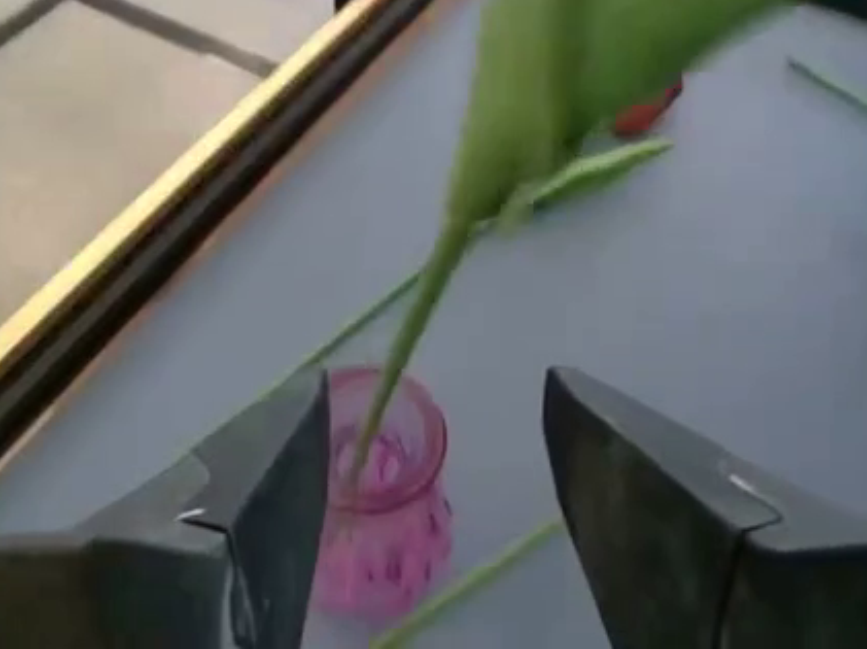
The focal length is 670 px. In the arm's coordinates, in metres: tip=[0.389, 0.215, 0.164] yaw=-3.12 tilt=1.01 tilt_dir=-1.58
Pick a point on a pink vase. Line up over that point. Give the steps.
Pink vase: pixel (384, 553)
Going straight down, the gripper lands at: (395, 565)
Error right in the picture ≈ -0.003 m
Error up in the picture ≈ 0.003 m
Picture right, in the arm's axes = (cos(yaw), sin(yaw)) = (cos(-3.12), sin(-3.12)) = (-1.000, -0.022)
Picture up, in the arm's axes = (-sin(yaw), cos(yaw)) = (0.022, -1.000)
Move = error right · picture right + error up · picture up = -0.003 · (-1.000, -0.022) + 0.003 · (0.022, -1.000) = (0.003, -0.003) m
Goal = tip + move = (0.389, 0.215) + (0.003, -0.003) = (0.392, 0.212) m
Distance to move = √(0.003² + (-0.003)²) = 0.004 m
Lined up before the move (within 0.02 m)? 0.004 < 0.02, so yes
